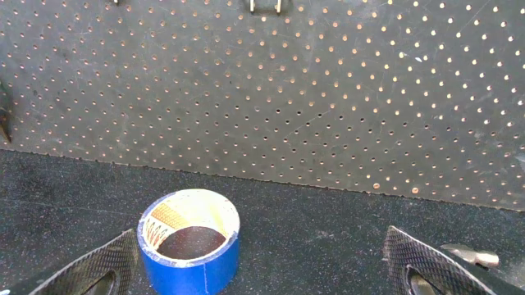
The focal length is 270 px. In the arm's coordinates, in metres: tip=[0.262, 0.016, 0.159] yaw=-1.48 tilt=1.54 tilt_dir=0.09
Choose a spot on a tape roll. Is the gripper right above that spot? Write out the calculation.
Tape roll: at (192, 208)
Where the gripper would land: below the image
Gap right in the image: about -0.066 m
Gap up in the image: about 0.142 m
Image right, in the arm's axes = (cos(yaw), sin(yaw)) = (cos(-1.48), sin(-1.48)) = (0.091, -0.996)
Image up, in the arm's axes = (-sin(yaw), cos(yaw)) = (0.996, 0.091)
Move = gap right * image right + gap up * image up = -0.066 * (0.091, -0.996) + 0.142 * (0.996, 0.091) = (0.135, 0.079) m
Goal = tip + move = (0.262, 0.016) + (0.135, 0.079) = (0.397, 0.095) m
Distance to move = sqrt(0.135^2 + 0.079^2) = 0.156 m
Lined up (within 0.02 m)? 0.156 >= 0.02, so no
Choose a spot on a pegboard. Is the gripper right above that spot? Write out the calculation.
Pegboard: at (354, 95)
Where the gripper would land: below the image
Gap right in the image: about 0.108 m
Gap up in the image: about 0.236 m
Image right, in the arm's axes = (cos(yaw), sin(yaw)) = (cos(-1.48), sin(-1.48)) = (0.091, -0.996)
Image up, in the arm's axes = (-sin(yaw), cos(yaw)) = (0.996, 0.091)
Move = gap right * image right + gap up * image up = 0.108 * (0.091, -0.996) + 0.236 * (0.996, 0.091) = (0.245, -0.086) m
Goal = tip + move = (0.262, 0.016) + (0.245, -0.086) = (0.507, -0.070) m
Distance to move = sqrt(0.245^2 + (-0.086)^2) = 0.260 m
Lined up (within 0.02 m)? 0.260 >= 0.02, so no
